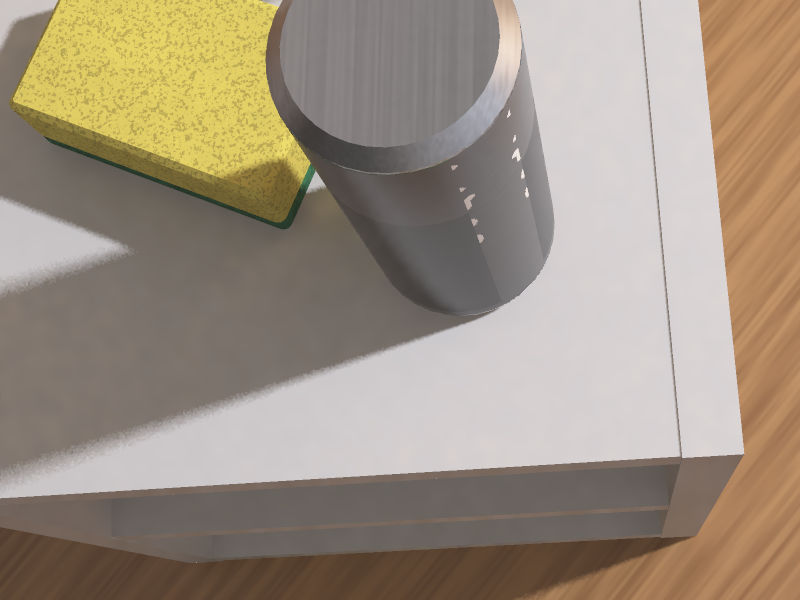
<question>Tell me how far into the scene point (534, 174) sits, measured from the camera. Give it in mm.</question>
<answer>335 mm.</answer>
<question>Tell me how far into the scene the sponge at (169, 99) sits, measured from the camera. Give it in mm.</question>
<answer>401 mm.</answer>
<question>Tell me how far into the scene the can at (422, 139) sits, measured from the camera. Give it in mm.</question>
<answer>276 mm.</answer>
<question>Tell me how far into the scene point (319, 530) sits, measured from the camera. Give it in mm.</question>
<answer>678 mm.</answer>
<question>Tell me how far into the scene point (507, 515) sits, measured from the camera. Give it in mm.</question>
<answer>532 mm.</answer>
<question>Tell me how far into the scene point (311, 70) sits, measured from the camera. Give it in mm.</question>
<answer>284 mm.</answer>
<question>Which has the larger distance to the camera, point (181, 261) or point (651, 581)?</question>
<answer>Point (651, 581).</answer>
